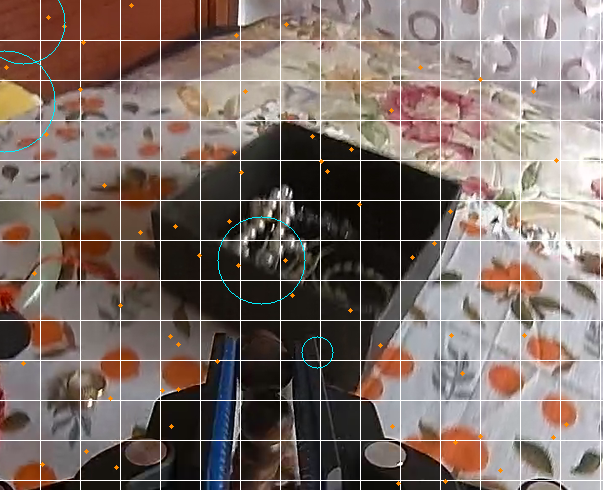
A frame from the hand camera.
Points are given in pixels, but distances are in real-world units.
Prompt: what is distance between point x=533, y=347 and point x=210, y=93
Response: About 87.3 cm.

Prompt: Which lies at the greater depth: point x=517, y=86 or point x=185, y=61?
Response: Point x=517, y=86.

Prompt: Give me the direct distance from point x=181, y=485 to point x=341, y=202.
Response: About 27.2 cm.

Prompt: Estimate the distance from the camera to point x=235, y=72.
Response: About 110.6 cm.

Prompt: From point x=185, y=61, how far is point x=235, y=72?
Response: About 11.4 cm.

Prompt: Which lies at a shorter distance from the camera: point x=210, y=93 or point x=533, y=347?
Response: Point x=533, y=347.

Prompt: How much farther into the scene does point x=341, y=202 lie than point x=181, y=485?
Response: About 26.0 cm.

